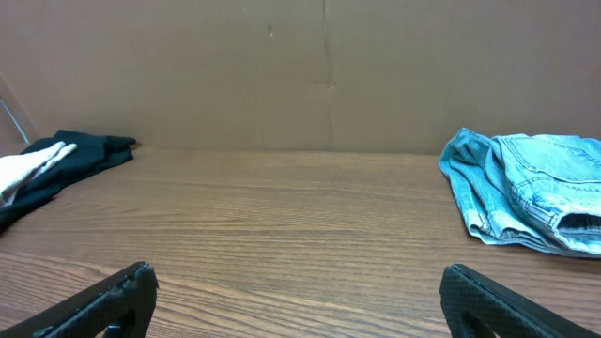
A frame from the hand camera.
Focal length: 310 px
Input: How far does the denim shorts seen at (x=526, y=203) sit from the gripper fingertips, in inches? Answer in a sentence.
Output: From the end effector fingertips to the denim shorts seen at (x=526, y=203) it is 14.4 in.
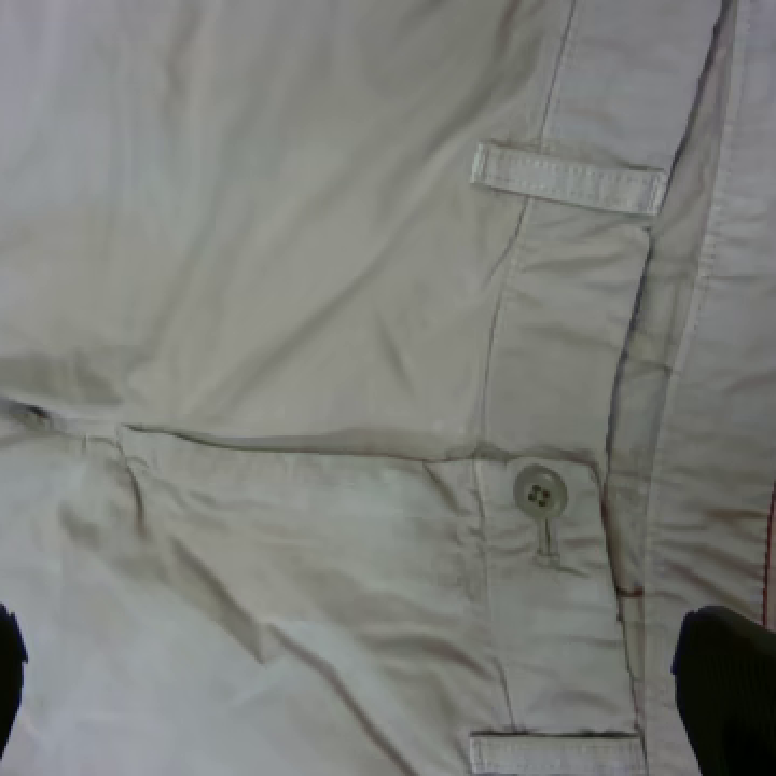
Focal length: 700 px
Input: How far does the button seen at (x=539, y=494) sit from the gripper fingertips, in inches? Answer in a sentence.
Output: From the end effector fingertips to the button seen at (x=539, y=494) it is 6.0 in.
